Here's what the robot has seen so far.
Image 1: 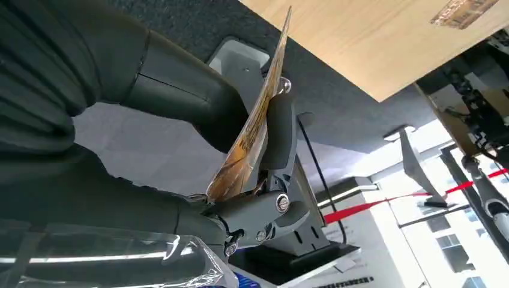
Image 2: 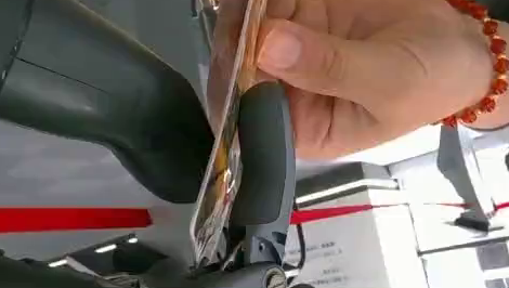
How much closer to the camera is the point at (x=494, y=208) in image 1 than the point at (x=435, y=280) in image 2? 4.08 metres
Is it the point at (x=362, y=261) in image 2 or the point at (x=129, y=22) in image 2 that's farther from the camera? the point at (x=362, y=261) in image 2
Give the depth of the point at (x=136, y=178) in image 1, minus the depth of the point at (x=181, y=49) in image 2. 1.06 metres
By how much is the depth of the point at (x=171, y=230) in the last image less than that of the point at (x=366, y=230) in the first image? 3.63 metres
